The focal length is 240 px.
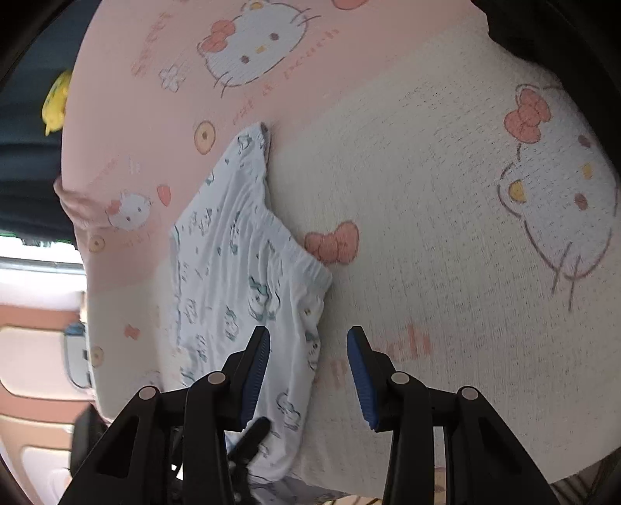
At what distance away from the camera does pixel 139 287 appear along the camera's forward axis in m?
0.626

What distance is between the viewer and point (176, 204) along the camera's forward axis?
42.1 centimetres

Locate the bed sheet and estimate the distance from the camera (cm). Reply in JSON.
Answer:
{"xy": [446, 194], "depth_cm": 12.7}

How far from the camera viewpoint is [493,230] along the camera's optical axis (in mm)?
105

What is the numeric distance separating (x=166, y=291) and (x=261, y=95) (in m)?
0.398

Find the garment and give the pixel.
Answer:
(240, 272)

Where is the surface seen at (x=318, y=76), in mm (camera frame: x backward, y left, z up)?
(-190, -9, 193)

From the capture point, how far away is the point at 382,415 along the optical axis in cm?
6.4

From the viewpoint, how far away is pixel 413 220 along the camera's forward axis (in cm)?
14.5

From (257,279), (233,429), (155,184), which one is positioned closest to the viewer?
(233,429)

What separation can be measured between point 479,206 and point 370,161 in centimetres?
9.0

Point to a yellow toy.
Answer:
(56, 101)

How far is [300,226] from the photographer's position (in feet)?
0.696

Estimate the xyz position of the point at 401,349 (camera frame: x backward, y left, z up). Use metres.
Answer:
(-0.144, -0.061, -0.056)

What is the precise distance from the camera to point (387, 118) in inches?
5.96

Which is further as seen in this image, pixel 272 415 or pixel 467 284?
pixel 272 415

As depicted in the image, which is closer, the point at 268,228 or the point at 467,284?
the point at 467,284

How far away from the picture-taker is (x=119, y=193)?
18.86 inches

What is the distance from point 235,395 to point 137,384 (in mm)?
765

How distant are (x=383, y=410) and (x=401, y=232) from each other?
11.6 centimetres
